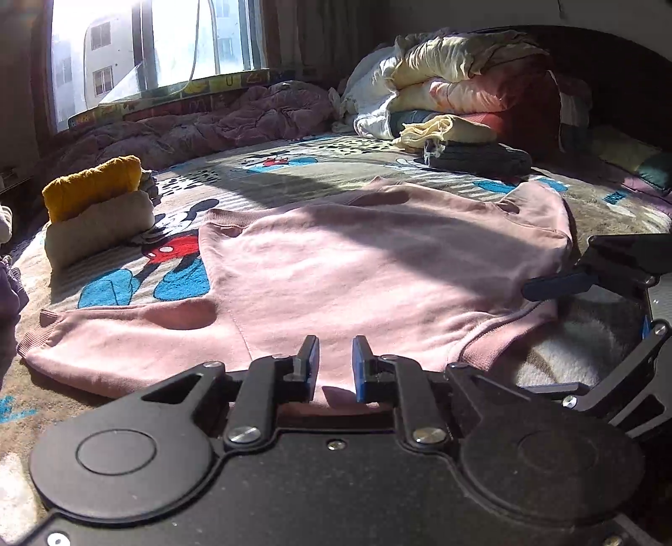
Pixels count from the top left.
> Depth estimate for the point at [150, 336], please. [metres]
0.196 metres.
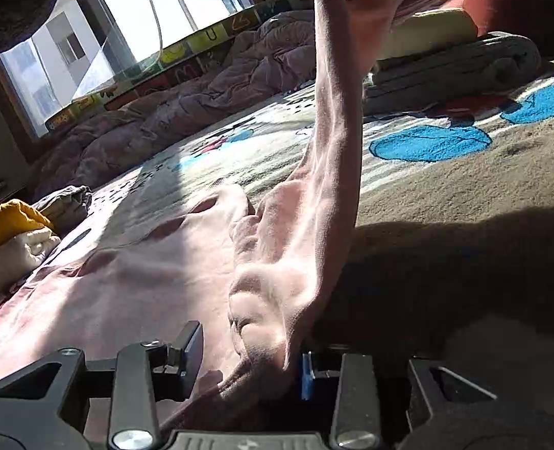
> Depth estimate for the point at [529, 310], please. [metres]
0.109 metres.
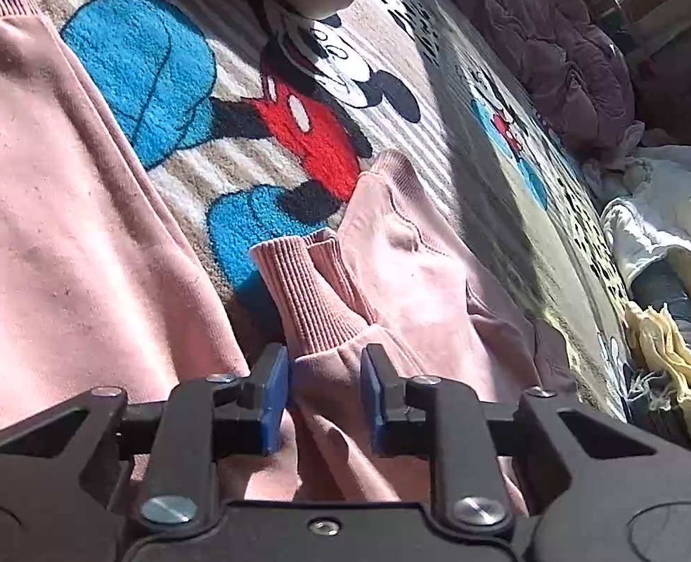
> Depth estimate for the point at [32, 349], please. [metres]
0.112 metres.
